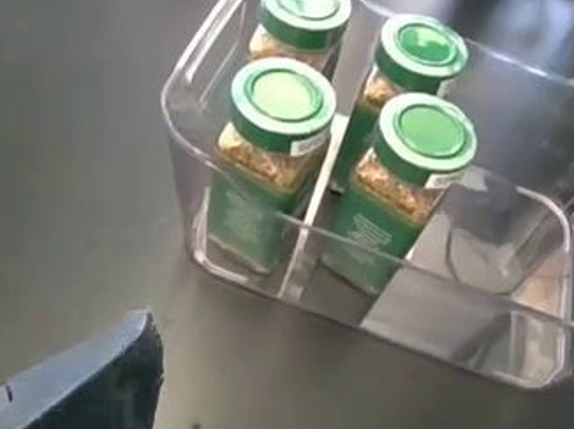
**Question:** In the end effector's frame, what displacement reaches the green-lidded jar near (272, 141), in centimeters? Number only. Use signs: + is right and down and forward.
**Answer:** -2.8, -1.4, 13.6

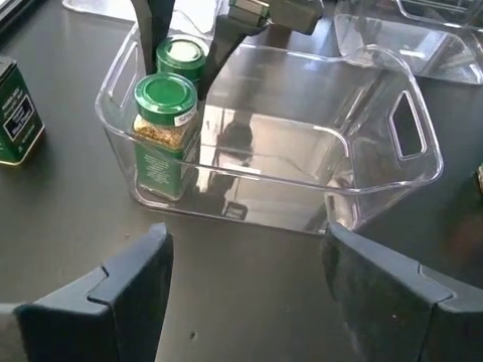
**Question:** In the end effector's frame, what displacement reaches the green lid near (165, 91), in centimeters? Number only. Use signs: + is right and down and forward.
**Answer:** -4.7, -3.8, 14.5

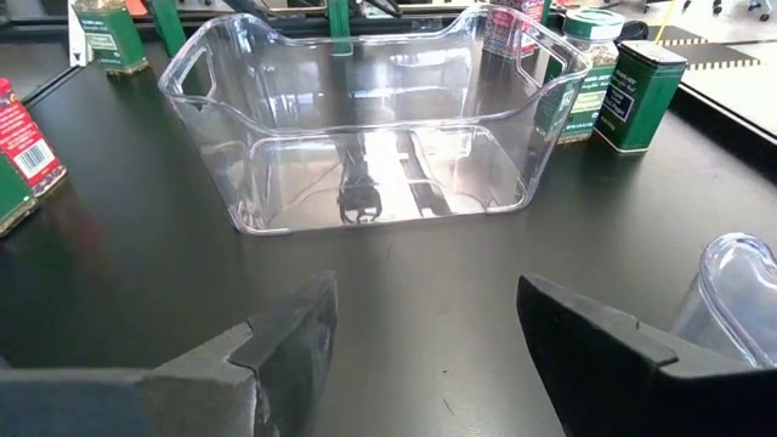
**Question:** In the end effector's frame, what displacement reaches the dark green tin near (651, 68), in centimeters? Number only. Use signs: + is right and down and forward.
**Answer:** 20.1, -6.0, 25.1

